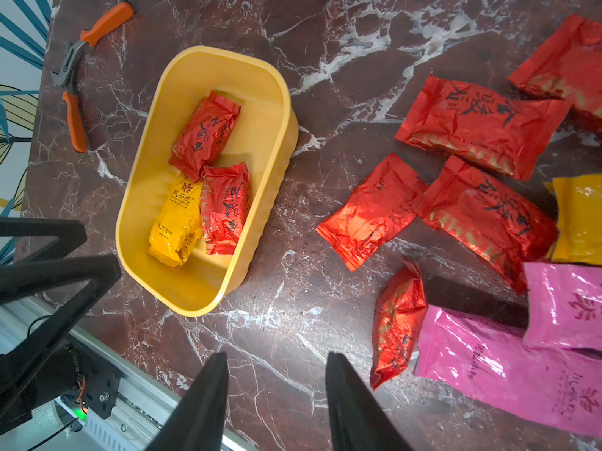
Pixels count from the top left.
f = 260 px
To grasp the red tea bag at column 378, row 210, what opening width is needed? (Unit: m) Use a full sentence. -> A gripper closing on the red tea bag at column 378, row 210 needs an opening of about 0.052m.
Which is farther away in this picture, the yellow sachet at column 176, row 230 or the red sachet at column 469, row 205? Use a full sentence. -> Seen from the camera, of the yellow sachet at column 176, row 230 and the red sachet at column 469, row 205 the further one is the yellow sachet.
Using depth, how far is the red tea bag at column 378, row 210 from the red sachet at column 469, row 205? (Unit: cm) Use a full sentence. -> Between the red tea bag at column 378, row 210 and the red sachet at column 469, row 205, the distance is 6.7cm.
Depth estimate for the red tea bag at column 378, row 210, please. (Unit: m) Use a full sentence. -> Seen from the camera, the red tea bag at column 378, row 210 lies at a depth of 0.230m.
